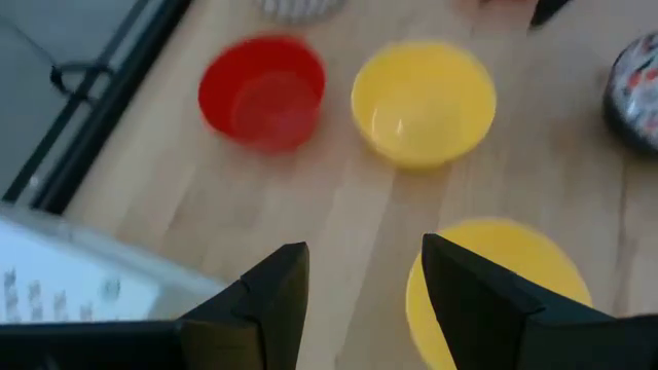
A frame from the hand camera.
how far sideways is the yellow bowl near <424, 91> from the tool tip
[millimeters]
Roughly 81 millimeters right for the yellow bowl near <424, 91>.
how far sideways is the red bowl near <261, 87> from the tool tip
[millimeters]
Roughly 86 millimeters left for the red bowl near <261, 87>.
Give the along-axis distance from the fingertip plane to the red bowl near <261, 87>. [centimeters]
27.5 centimeters along the approach axis.
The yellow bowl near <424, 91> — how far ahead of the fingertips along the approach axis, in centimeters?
25.0 centimeters forward.
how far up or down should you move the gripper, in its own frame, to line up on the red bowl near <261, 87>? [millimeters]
The gripper's vertical error to the red bowl near <261, 87>, expressed in its own frame, is 35 millimeters up.
